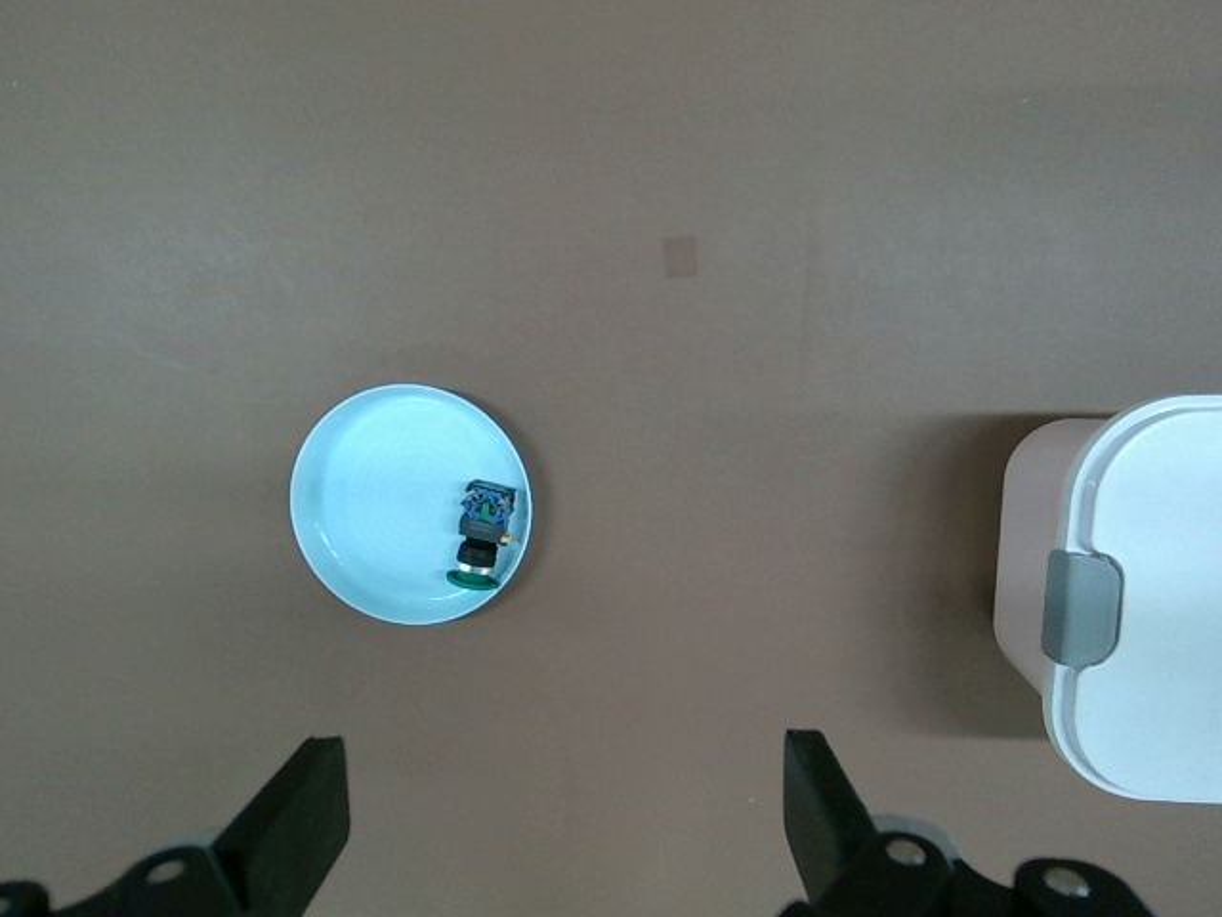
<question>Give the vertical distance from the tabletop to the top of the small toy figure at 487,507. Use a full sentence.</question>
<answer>Measured up from the tabletop, the highest point of the small toy figure at 487,507 is at 33mm.</answer>
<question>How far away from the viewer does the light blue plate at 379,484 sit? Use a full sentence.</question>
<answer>The camera is separated from the light blue plate at 379,484 by 570mm.</answer>
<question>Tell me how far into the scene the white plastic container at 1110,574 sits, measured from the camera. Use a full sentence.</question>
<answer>Seen from the camera, the white plastic container at 1110,574 lies at a depth of 402mm.</answer>
